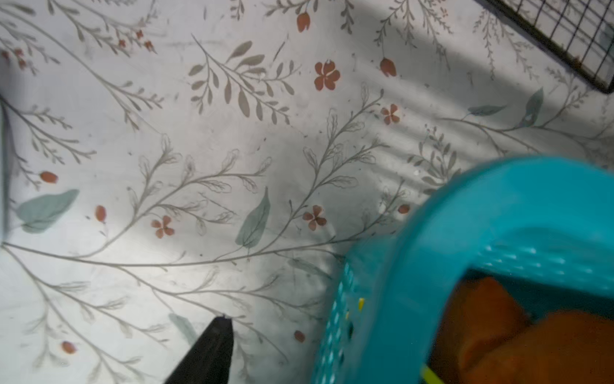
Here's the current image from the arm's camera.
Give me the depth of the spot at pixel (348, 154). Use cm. 15 centimeters or so.
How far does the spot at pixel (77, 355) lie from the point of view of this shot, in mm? I'd estimate 129 millimeters.
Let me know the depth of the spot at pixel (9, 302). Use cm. About 12 centimeters from the camera.
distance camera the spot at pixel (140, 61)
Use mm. 126 millimeters from the camera.
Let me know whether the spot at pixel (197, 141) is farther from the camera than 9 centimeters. Yep
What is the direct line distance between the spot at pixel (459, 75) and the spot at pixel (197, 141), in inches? ~7 inches
